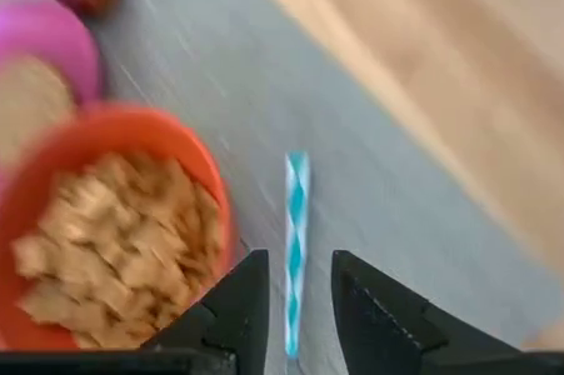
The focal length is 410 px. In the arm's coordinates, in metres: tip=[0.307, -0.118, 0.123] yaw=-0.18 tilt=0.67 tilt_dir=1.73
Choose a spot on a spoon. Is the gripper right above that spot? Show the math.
Spoon: pixel (298, 253)
Spot straight below the gripper: (341, 289)
Error right in the picture: about -0.023 m
Error up in the picture: about 0.022 m
Picture right, in the arm's axes = (cos(yaw), sin(yaw)) = (cos(-0.18), sin(-0.18)) = (0.984, -0.179)
Picture up, in the arm's axes = (-sin(yaw), cos(yaw)) = (0.179, 0.984)
Move = error right * picture right + error up * picture up = -0.023 * (0.984, -0.179) + 0.022 * (0.179, 0.984) = (-0.019, 0.026) m
New position = tip + move = (0.307, -0.118) + (-0.019, 0.026) = (0.288, -0.092) m
Length of the move = sqrt((-0.019)^2 + 0.026^2) = 0.032 m
Lined up (within 0.02 m)? 0.032 >= 0.02, so no
